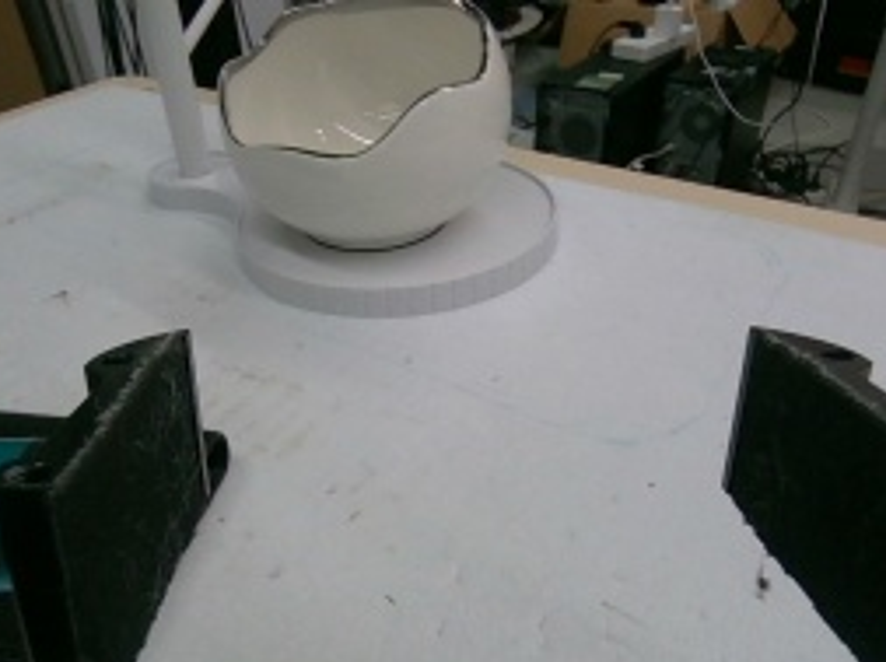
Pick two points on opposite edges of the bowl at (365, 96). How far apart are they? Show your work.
Actual size ≈ 12.7 cm
Edge pixels: (225, 124), (506, 124)
Size in the image = 506 − 225 = 281 px
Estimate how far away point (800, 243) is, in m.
0.373
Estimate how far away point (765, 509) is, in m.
0.105
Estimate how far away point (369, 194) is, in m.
0.322
